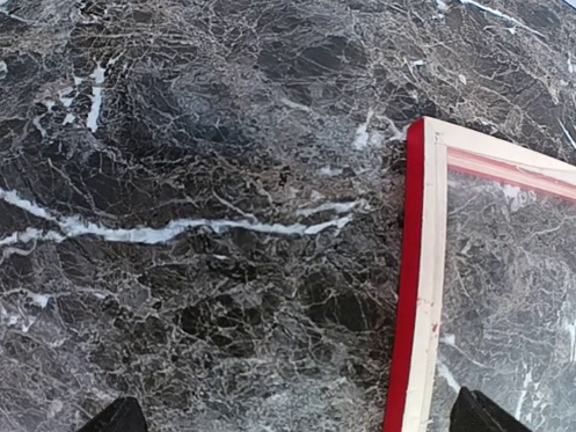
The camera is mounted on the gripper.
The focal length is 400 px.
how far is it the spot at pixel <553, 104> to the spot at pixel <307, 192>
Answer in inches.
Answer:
around 9.1 in
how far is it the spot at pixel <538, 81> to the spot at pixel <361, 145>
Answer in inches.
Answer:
around 7.3 in
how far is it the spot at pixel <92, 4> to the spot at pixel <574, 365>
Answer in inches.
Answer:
around 16.3 in
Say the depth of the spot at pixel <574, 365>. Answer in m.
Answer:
around 0.232 m
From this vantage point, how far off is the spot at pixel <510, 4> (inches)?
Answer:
around 11.1 in
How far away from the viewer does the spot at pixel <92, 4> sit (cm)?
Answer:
around 19.7 cm
